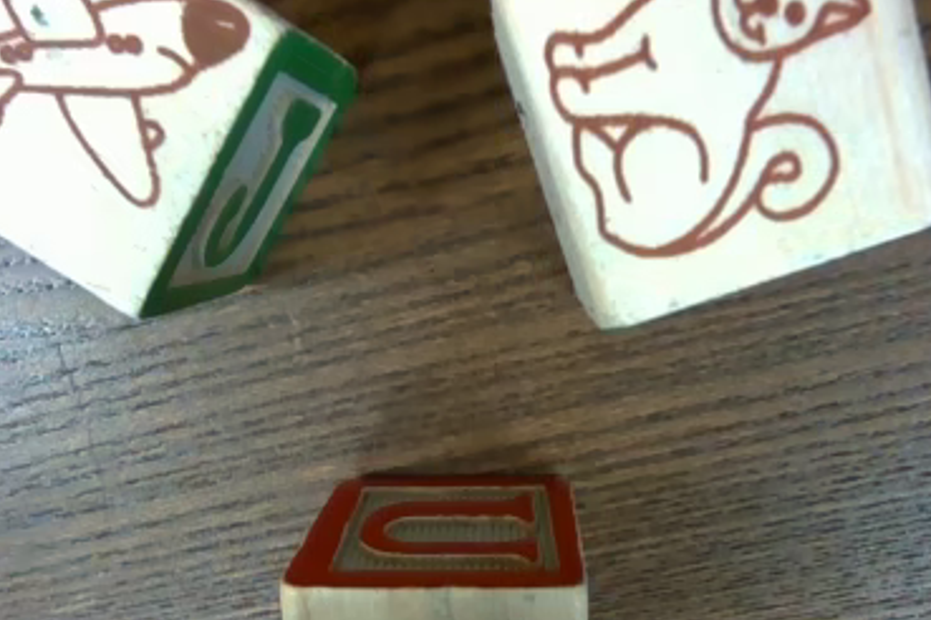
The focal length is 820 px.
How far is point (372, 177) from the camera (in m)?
0.099
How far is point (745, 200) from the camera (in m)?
0.066
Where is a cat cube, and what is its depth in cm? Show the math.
Position in the image: (720, 89)
Opposite edges: (533, 156), (925, 70)
Span in pixels = √((925 - 533)² + (156 - 70)²) = 401 px
True span ≈ 3.1 cm
Distance = focal length · true span / span in pixels = 820 · 3.1 / 401 = 6.3 cm
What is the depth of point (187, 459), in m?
0.111
